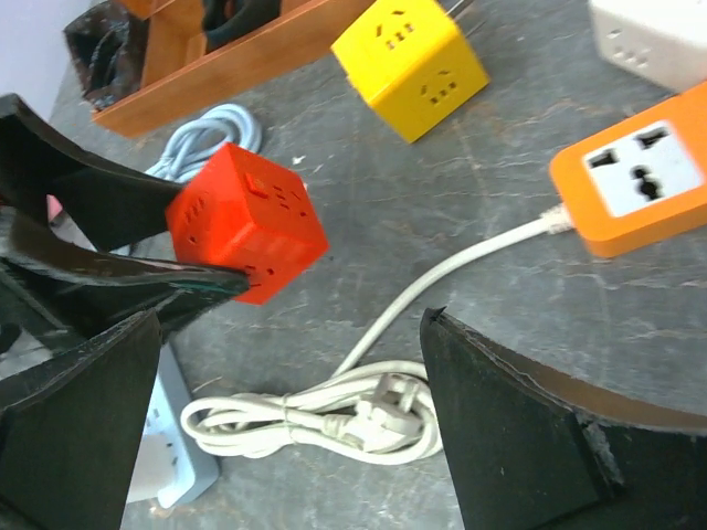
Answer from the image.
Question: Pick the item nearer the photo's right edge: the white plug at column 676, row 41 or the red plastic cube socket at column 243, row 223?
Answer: The white plug

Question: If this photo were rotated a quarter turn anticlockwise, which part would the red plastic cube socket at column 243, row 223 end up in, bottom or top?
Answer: Bottom

